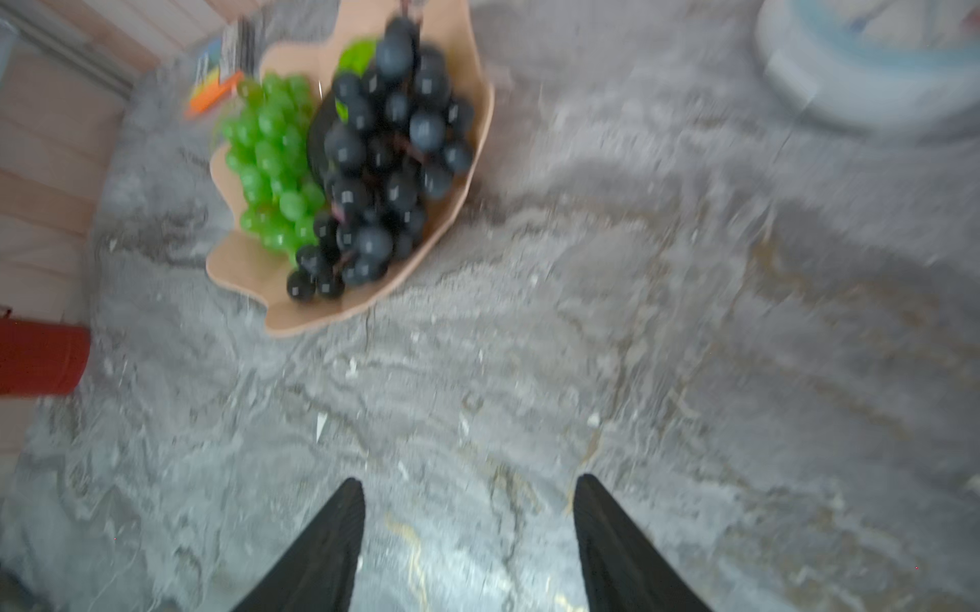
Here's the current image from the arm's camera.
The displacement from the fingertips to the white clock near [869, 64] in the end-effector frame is 0.178m to the right, 0.108m up and 0.121m forward.
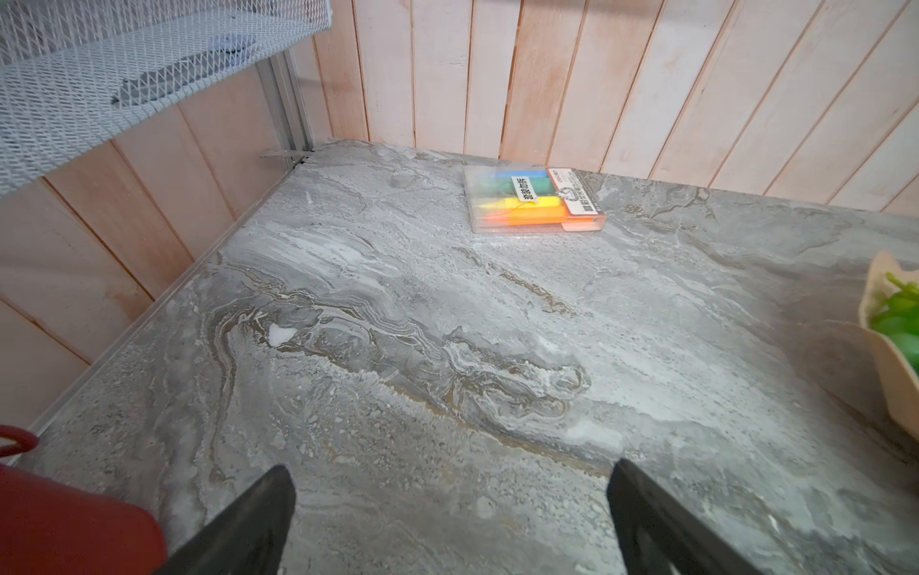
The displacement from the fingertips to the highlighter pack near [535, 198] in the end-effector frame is 0.087m to the right, 0.020m up and 0.277m forward.
